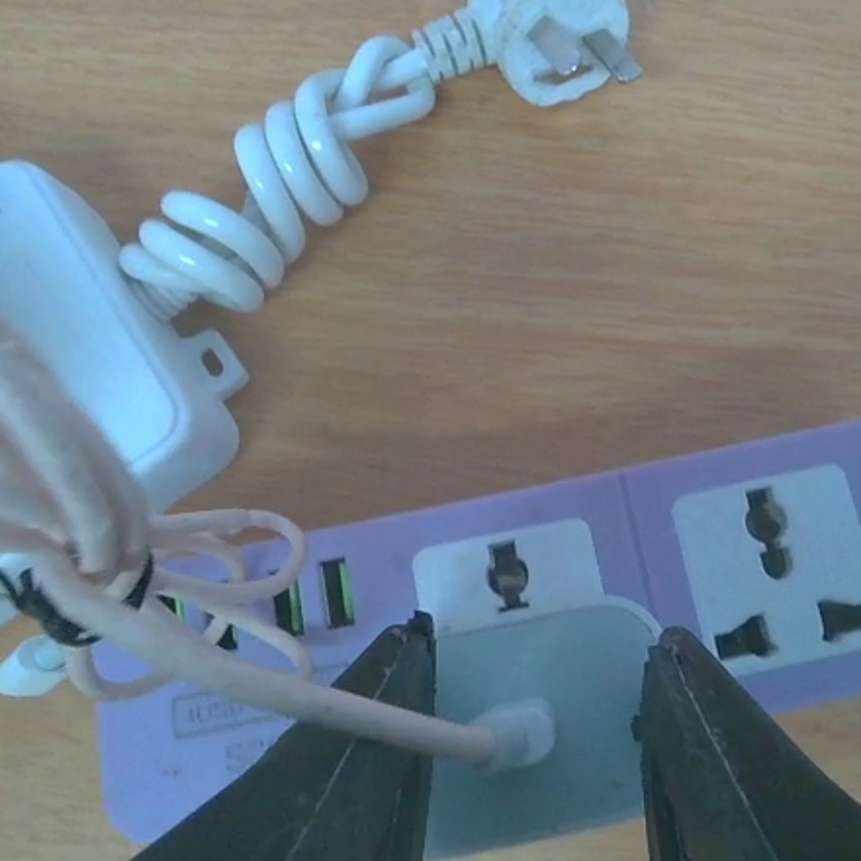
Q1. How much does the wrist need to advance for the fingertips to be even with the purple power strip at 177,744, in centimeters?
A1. 2.3

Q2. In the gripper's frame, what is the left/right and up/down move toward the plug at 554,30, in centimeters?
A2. right by 0.3 and up by 7.1

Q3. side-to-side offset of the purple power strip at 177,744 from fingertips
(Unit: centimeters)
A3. left by 6.4

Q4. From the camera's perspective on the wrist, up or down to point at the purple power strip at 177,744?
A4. down

